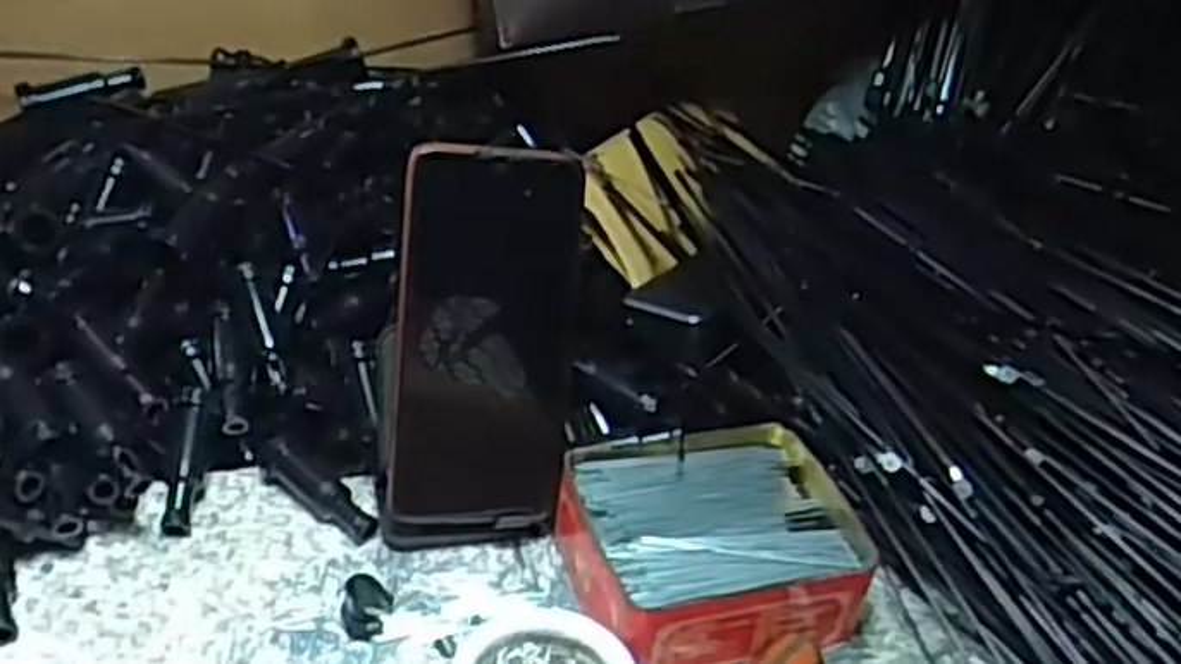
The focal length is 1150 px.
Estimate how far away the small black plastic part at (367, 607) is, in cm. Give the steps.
Opposite edges: (366, 573), (366, 641)
Real size across the line of sight ≈ 2.9 cm
Size in the image = 641 - 573 = 68 px
Distance from the camera = focal length · real size / size in the image = 1150 · 2.9 / 68 = 49.0 cm
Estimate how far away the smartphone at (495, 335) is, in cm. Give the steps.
Opposite edges: (498, 146), (466, 523)
Real size across the line of sight ≈ 16.8 cm
Size in the image = √((498 - 466)² + (523 - 146)²) = 378 px
Distance from the camera = focal length · real size / size in the image = 1150 · 16.8 / 378 = 51.1 cm
